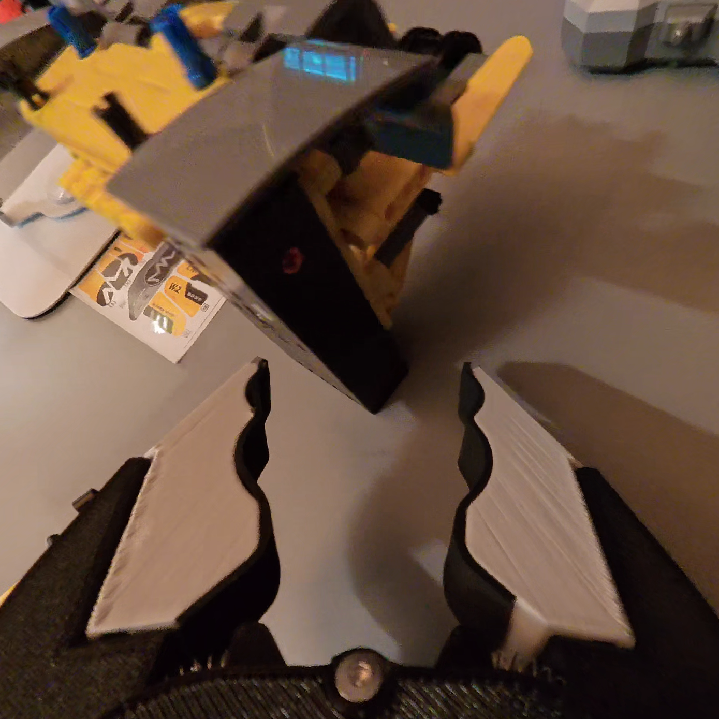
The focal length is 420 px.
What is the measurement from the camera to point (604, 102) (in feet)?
0.694

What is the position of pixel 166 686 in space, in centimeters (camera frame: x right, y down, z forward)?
(-2.4, 4.0, 4.7)

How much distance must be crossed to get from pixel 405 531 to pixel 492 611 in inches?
3.36

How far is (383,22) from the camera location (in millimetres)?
91

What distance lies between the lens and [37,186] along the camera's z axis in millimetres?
378

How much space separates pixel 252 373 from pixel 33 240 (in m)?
0.323

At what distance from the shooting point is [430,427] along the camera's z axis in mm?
162

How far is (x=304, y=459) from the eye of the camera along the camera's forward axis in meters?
0.174

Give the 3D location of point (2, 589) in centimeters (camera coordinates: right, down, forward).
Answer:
(-17.6, 11.4, 19.5)

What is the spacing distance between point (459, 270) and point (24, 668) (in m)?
0.186

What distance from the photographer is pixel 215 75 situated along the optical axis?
82mm

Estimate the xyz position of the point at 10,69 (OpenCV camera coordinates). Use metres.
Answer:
(-0.082, -0.067, 0.110)

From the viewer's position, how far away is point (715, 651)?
53mm

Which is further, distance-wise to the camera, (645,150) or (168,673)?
(645,150)

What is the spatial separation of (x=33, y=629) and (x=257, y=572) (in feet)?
0.105

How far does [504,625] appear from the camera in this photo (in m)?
0.061

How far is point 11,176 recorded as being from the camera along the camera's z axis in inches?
16.37

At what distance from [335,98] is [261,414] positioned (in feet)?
0.245

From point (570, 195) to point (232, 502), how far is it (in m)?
0.191
